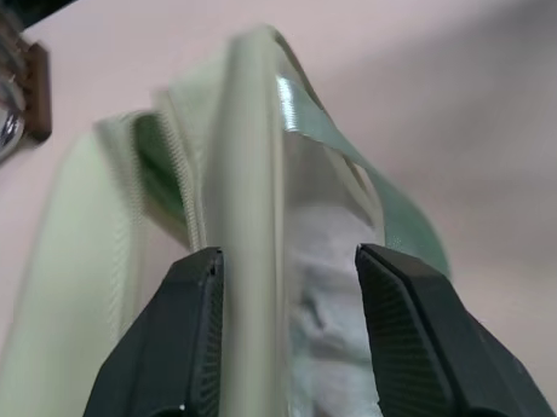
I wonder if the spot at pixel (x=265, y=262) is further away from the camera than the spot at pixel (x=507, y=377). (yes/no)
yes
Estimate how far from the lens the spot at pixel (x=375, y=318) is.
The camera depth at the spot at pixel (x=375, y=318) is 90 mm.
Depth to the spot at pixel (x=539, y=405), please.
In this image, the depth of the spot at pixel (x=539, y=405) is roughly 63 mm.
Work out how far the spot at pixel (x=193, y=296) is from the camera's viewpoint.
The spot at pixel (x=193, y=296) has a depth from the camera of 75 mm.
